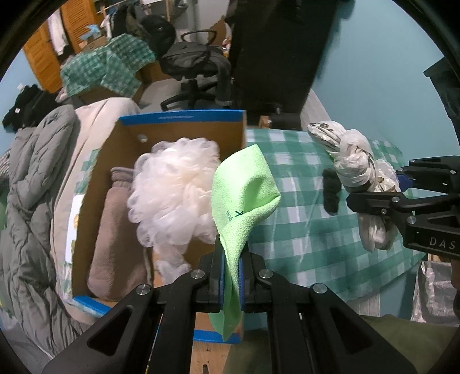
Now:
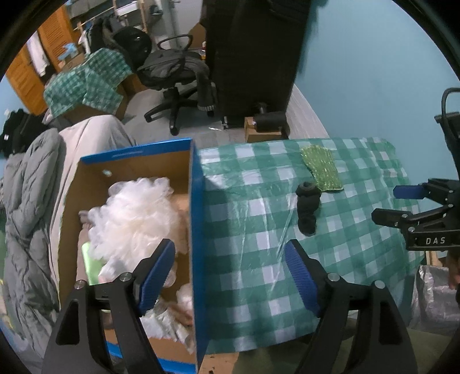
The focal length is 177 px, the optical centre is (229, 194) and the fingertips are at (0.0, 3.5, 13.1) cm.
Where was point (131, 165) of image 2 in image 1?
[174, 131]
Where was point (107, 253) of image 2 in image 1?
[155, 200]
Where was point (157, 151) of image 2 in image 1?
[206, 118]
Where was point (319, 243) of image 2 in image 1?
[340, 223]
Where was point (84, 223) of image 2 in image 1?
[115, 181]
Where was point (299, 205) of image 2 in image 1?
[325, 186]
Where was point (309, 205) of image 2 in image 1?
[334, 186]
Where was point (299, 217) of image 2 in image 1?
[324, 197]
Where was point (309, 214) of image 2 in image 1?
[333, 194]
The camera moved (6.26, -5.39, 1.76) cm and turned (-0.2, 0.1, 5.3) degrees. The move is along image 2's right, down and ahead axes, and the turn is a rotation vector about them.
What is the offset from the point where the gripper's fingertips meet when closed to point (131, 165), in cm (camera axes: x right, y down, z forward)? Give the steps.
Match in image 1: (174, 131)
Lens distortion: too large to triangulate
Depth by eye ≈ 27.3 cm
Right of the camera ≈ -17.1 cm
Down from the camera ≈ -5.0 cm
Offset = (right, down, depth) - fingertips = (-17.1, -5.0, 27.3) - (0.0, 3.5, 13.1) = (-17.1, -8.5, 14.2) cm
Between the fingers? no
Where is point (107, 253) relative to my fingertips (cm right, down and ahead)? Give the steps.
Match in image 1: (155, 200)
Lens distortion: too large to triangulate
Depth by eye ≈ 16.8 cm
Right of the camera ≈ -14.6 cm
Down from the camera ≈ 7.2 cm
Offset = (right, down, depth) - fingertips = (-14.6, 7.2, 16.8) - (0.0, 3.5, 13.1) = (-14.6, 3.7, 3.7) cm
Between the fingers? no
